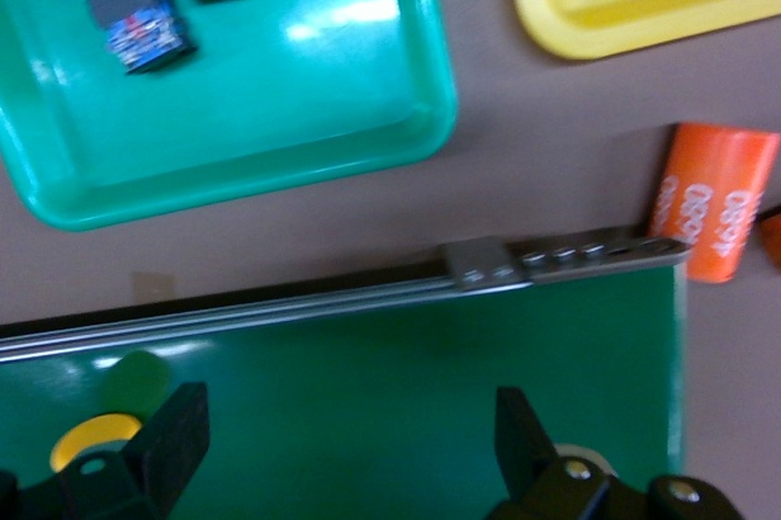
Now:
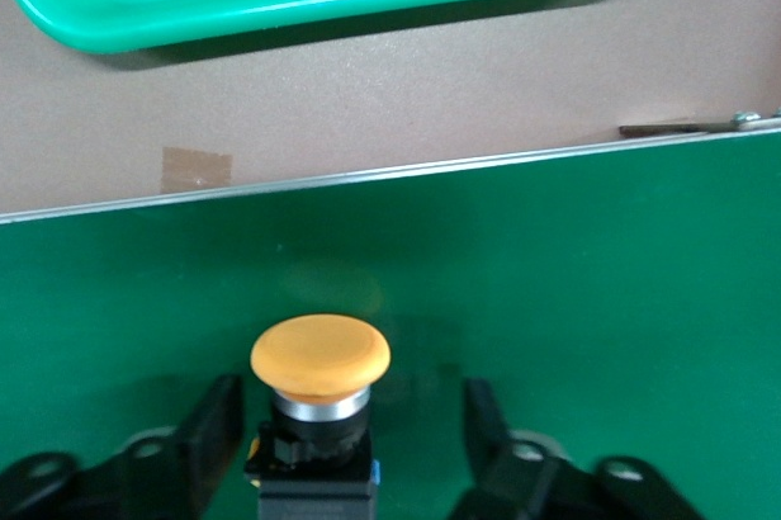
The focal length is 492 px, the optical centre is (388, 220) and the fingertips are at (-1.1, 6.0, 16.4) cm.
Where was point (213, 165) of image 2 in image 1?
[163, 281]
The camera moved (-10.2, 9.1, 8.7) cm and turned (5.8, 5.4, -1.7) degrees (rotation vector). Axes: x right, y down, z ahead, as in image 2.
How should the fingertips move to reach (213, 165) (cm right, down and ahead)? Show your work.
Same point in image 1: (163, 281)
Lens distortion: small
With the camera's turn undone = (163, 281) rotated by (-5.8, -5.4, 1.7) degrees = (97, 329)
Shift in y = 329 - 165 = 164 px
Pixels from centre = 329 - 220 = 109 px
Depth = (focal length * move down - pixels from centre * move ahead) / shift = (492 * 9.1 - 109 * 8.7) / 164 = (4477.2 - 948.3) / 164 = 3528.9 / 164 = 21.5 cm
Right of the camera = (x - centre x) * depth / focal length = (213 - 388) * 21.5 / 492 = -7.6 cm
Down from the camera = (y - centre y) * depth / focal length = (165 - 220) * 21.5 / 492 = -2.4 cm
From the fingertips = (right, down, depth) - fingertips = (-7.6, -2.4, 21.5) - (-1.1, 6.0, 16.4) = (-6.5, -8.4, 5.1) cm
Would closing now pinch that exact spot? no
